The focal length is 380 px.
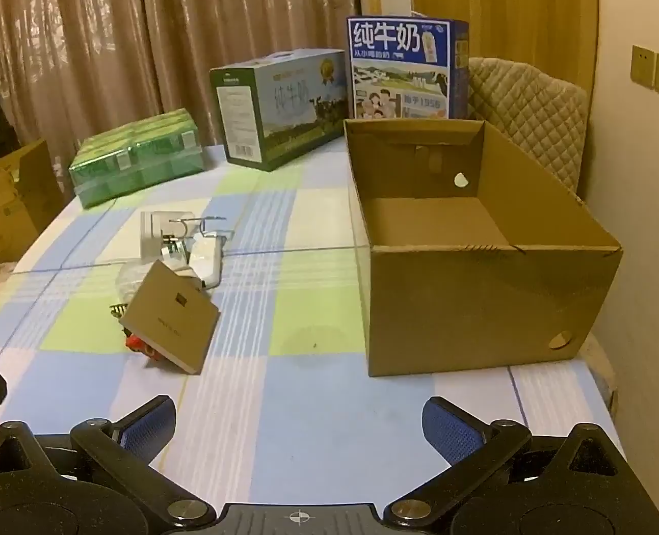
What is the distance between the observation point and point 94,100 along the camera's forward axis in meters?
1.450

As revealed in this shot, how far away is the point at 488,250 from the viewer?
0.241 meters

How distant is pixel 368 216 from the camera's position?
536 millimetres

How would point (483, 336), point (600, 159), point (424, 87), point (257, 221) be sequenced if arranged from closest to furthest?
point (483, 336) → point (257, 221) → point (424, 87) → point (600, 159)

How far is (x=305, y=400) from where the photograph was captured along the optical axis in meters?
0.304

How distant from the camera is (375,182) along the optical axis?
22.14 inches

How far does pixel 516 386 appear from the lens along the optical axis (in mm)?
298

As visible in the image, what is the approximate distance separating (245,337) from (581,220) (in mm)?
346

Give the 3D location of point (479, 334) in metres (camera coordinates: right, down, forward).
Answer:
(0.122, 0.051, 0.289)

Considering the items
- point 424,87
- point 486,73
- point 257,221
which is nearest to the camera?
point 257,221

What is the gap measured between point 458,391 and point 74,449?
0.295m

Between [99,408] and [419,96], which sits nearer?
[99,408]

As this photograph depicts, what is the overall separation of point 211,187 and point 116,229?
18.5cm

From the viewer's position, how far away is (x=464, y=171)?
0.551 metres

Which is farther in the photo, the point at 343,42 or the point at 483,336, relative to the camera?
the point at 343,42

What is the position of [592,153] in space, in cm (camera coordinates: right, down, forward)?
(70.5, -32.4, 81.4)

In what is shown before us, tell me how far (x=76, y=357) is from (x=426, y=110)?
69.6cm

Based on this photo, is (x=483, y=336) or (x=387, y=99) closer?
(x=483, y=336)

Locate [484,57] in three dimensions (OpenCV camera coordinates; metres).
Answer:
(0.355, -0.481, 0.722)

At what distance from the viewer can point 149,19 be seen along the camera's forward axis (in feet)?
3.970

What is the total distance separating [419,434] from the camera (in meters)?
0.271

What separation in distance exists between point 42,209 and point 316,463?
138.2 centimetres

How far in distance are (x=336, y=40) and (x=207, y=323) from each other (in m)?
1.487
